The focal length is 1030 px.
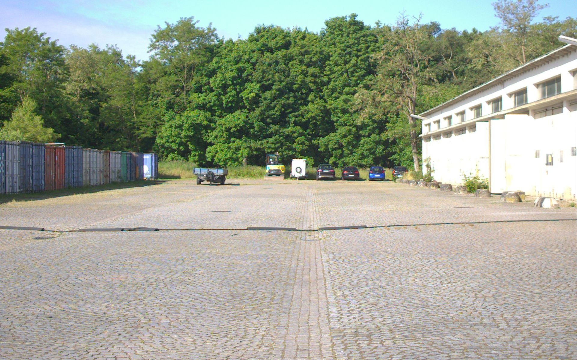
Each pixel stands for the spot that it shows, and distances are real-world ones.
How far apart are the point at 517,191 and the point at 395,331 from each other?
119 feet

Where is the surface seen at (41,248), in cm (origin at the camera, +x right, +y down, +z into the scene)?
(-478, 141, 2011)

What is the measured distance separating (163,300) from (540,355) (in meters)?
4.88

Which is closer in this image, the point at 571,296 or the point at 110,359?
the point at 110,359

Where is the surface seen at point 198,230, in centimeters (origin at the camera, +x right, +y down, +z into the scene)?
(-215, 133, 2527)

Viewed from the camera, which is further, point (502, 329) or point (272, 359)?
point (502, 329)

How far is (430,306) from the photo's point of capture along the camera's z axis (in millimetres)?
11416

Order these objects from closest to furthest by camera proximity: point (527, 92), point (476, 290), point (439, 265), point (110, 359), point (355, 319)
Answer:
point (110, 359), point (355, 319), point (476, 290), point (439, 265), point (527, 92)

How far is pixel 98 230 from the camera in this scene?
25854 mm

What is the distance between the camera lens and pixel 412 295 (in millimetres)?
12439

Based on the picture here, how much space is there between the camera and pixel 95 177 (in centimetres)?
6673

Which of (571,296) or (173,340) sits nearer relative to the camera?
(173,340)

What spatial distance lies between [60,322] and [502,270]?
289 inches

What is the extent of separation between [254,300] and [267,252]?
23.4ft

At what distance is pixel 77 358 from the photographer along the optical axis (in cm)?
810

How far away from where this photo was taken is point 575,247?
1824 centimetres

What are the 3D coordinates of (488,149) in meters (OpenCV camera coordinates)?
(10.32, -1.36, 52.68)

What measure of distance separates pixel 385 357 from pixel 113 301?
4.16 metres

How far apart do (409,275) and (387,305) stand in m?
3.24

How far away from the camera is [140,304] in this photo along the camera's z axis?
11.4 m

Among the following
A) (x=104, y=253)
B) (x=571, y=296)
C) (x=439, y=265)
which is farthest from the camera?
(x=104, y=253)

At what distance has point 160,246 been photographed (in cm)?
2003

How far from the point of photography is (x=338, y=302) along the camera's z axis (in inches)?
471
